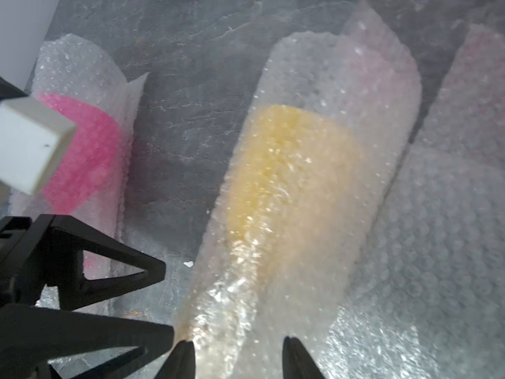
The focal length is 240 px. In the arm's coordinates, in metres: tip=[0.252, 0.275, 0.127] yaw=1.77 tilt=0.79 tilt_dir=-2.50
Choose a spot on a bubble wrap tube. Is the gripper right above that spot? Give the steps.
Bubble wrap tube: pixel (457, 344)
Where the gripper would land: (295, 312)
Offset right in the image: about 0.103 m
Offset up in the image: about -0.012 m
Image right, in the arm's axes = (cos(yaw), sin(yaw)) = (cos(1.77), sin(1.77)) = (-0.198, 0.980)
Image up, in the arm's axes = (-sin(yaw), cos(yaw)) = (-0.980, -0.198)
Move = offset right * image right + offset up * image up = 0.103 * (-0.198, 0.980) + (-0.012) * (-0.980, -0.198) = (-0.009, 0.103) m
New position = tip + move = (0.252, 0.275) + (-0.009, 0.103) = (0.243, 0.378) m
Distance to move = sqrt((-0.009)^2 + 0.103^2) = 0.103 m
Lined up (within 0.02 m)? 0.103 >= 0.02, so no
